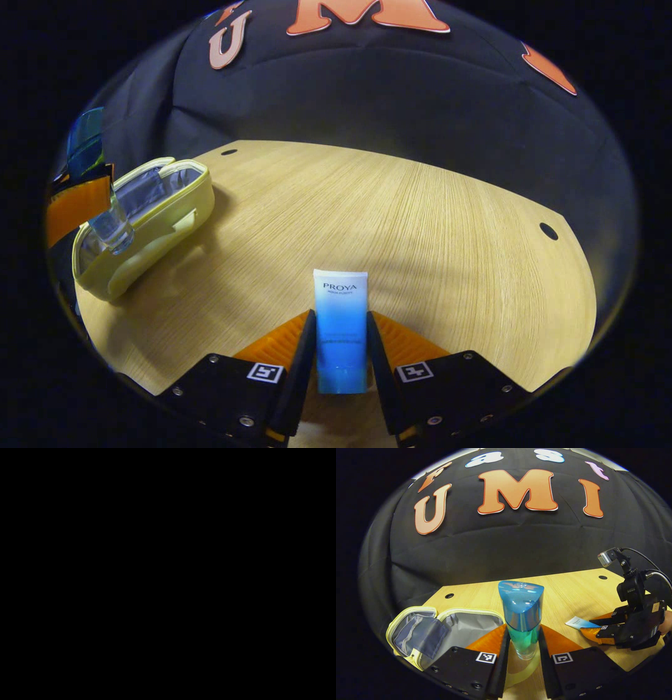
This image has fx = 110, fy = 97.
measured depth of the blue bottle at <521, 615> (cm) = 8
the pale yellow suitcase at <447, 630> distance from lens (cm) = 30
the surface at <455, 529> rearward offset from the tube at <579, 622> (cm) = 26
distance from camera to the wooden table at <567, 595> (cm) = 42
